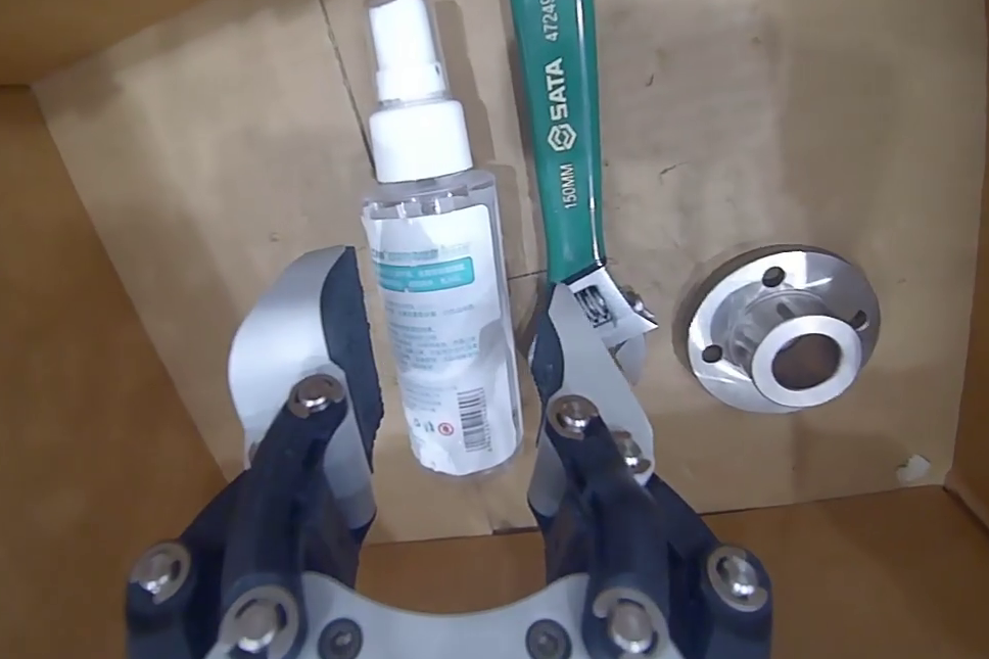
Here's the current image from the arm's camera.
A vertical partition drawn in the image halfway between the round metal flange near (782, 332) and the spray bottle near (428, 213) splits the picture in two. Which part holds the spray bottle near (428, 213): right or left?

left

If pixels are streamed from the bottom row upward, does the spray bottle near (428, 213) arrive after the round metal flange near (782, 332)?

yes

